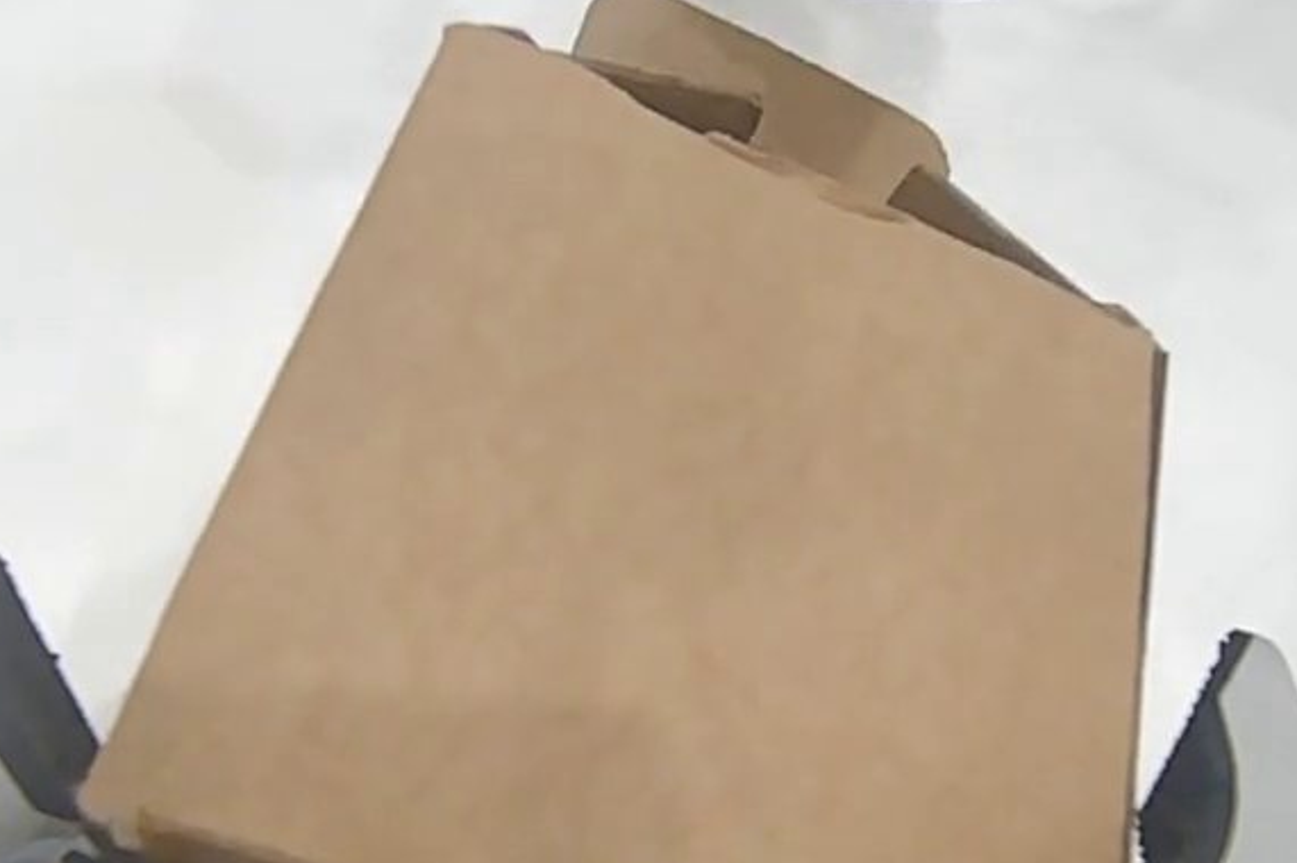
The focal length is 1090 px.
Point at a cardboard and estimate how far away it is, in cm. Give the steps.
Location: (650, 634)
Opposite edges: (278, 382), (1132, 770)
Size in pixels = sqrt((1132 - 278)**2 + (770 - 382)**2) = 938 px
Physical size ~ 8.2 cm
Distance = focal length * physical size / size in pixels = 1090 * 8.2 / 938 = 9.5 cm
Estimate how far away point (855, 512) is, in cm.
9.9
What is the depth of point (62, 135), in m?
0.176
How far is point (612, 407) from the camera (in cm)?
9.6
